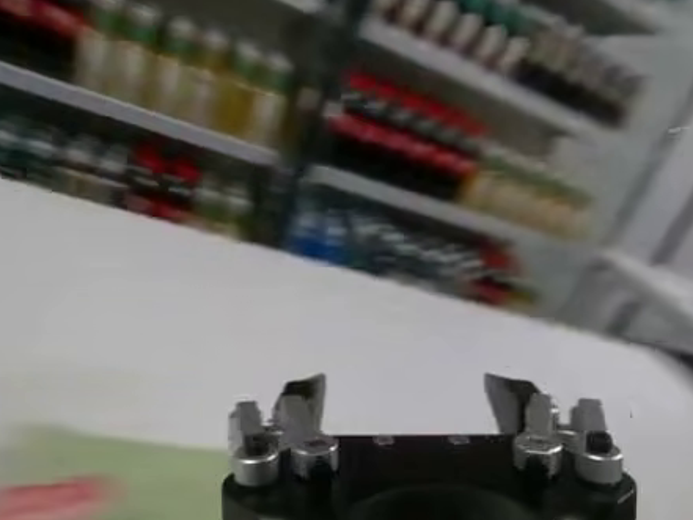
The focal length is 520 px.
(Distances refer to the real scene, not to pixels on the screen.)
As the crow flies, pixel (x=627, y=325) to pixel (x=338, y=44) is 2301 mm.
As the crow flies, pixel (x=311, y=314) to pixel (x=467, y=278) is 1111 mm.
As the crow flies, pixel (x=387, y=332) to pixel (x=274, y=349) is 138 mm.
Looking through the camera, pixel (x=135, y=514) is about 266 mm away.
